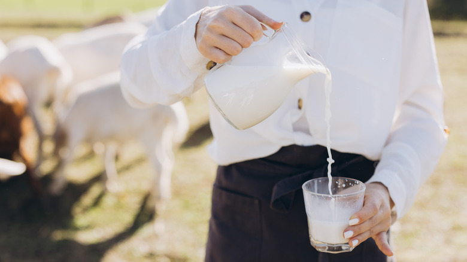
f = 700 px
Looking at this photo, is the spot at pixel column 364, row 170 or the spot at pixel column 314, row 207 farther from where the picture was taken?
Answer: The spot at pixel column 364, row 170.
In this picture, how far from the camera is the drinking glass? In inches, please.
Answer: 33.3 inches.
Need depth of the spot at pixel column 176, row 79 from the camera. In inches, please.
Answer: 35.0 inches.
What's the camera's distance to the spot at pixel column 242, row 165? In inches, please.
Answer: 39.3 inches.
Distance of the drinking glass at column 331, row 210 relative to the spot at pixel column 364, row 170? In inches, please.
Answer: 6.4 inches.
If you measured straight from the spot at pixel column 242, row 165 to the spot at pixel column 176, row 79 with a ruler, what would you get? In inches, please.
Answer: 7.1 inches.
